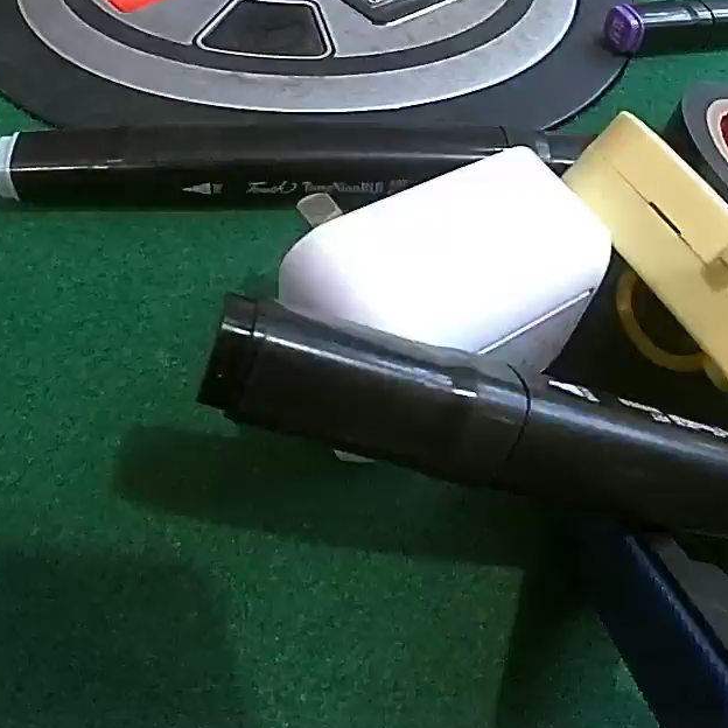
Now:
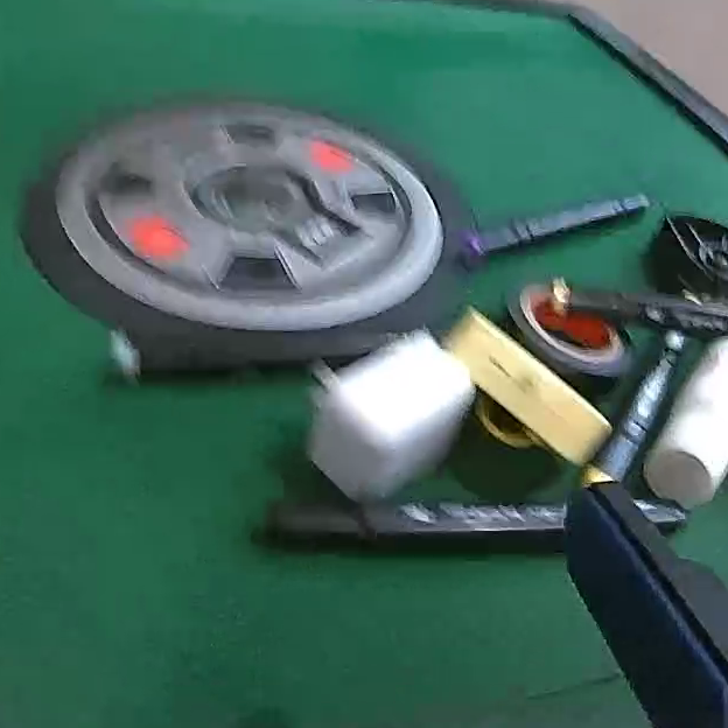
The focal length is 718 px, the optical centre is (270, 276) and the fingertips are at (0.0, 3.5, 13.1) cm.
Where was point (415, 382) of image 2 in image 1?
[498, 235]
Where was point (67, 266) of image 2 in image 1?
out of view
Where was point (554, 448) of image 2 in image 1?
out of view
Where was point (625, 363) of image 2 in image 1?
out of view
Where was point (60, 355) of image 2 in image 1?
out of view
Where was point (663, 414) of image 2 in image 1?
out of view
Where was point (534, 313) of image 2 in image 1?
[726, 137]
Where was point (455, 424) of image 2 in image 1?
[570, 322]
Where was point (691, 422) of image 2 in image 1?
out of view
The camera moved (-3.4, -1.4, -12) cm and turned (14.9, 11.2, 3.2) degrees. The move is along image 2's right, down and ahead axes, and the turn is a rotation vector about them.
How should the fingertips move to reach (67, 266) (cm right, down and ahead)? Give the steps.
Match in image 1: out of view, so can't triangulate
Estimated depth ≈ 31.0 cm
Right of the camera ≈ -9.0 cm
Down from the camera ≈ -0.4 cm
Offset = (right, down, depth) - fingertips = (-9.0, -0.4, 31.0) - (0.0, 3.5, 13.1) = (-9.0, -3.9, 17.9) cm
Between the fingers? no
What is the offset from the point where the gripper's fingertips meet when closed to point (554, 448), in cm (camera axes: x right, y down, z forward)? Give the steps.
Match in image 1: out of view, so can't triangulate
Estimated depth ≈ 21.5 cm
Right of the camera ≈ 9.2 cm
Down from the camera ≈ 5.6 cm
Offset = (right, down, depth) - fingertips = (9.2, 5.6, 21.5) - (0.0, 3.5, 13.1) = (9.2, 2.1, 8.4) cm
Between the fingers? no
